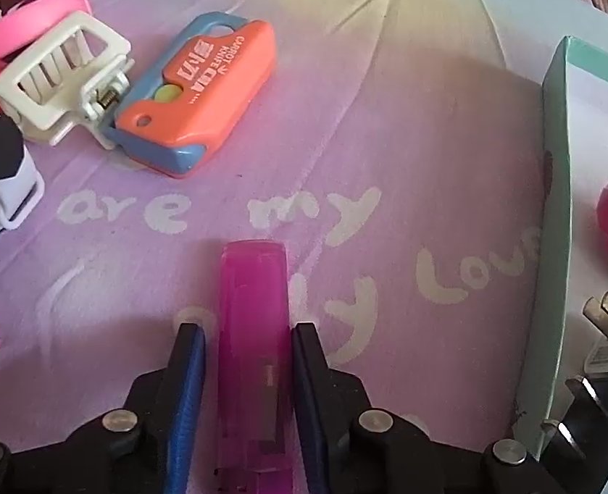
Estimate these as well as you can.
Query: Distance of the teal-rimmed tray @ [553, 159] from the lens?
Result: 143 mm.
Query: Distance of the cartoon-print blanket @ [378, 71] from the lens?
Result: 176 mm.
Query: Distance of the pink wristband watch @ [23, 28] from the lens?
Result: 136 mm.
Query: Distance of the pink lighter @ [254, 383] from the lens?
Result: 111 mm.
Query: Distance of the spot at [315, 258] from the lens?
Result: 136 mm.
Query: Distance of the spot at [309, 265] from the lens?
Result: 135 mm.
